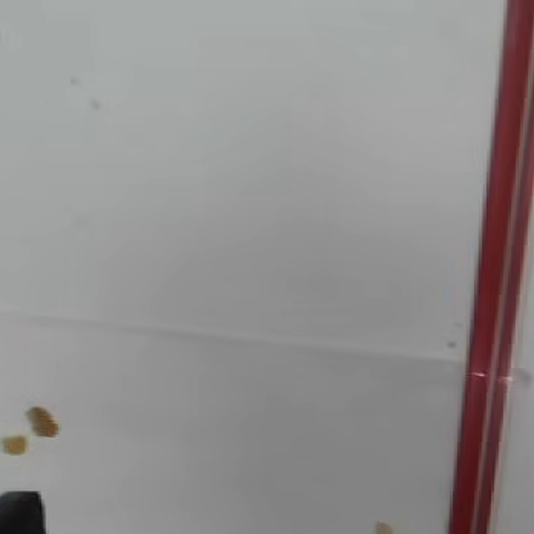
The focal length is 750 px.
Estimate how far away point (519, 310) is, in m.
0.18
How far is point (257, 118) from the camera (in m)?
0.17
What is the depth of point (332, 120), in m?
0.17
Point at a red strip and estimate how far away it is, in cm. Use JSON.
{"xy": [528, 31], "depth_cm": 16.3}
